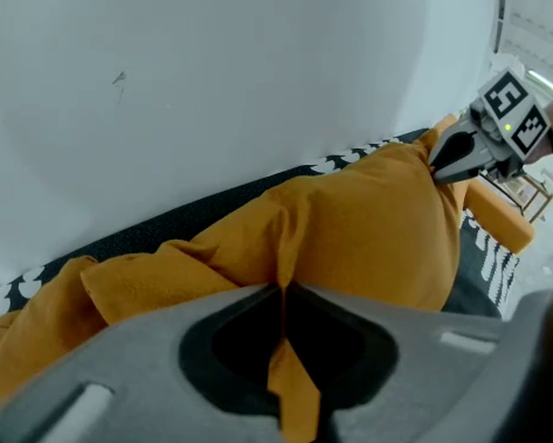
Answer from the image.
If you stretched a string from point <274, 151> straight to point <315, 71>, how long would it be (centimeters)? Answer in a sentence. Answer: Taking depth into account, point <274, 151> and point <315, 71> are 10.7 cm apart.
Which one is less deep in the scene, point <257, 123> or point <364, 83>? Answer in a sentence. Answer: Looking at point <257, 123> and point <364, 83>, the camera sits closer to point <257, 123>.
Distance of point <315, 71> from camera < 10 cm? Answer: no
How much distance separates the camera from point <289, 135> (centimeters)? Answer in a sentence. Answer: Looking through the camera, point <289, 135> is about 20.0 cm away.
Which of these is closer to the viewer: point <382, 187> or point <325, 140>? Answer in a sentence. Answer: Depth-wise, of point <382, 187> and point <325, 140>, the nearer is point <382, 187>.
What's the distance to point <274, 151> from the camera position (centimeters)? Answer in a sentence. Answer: The camera sees point <274, 151> at a depth of 20.4 cm.
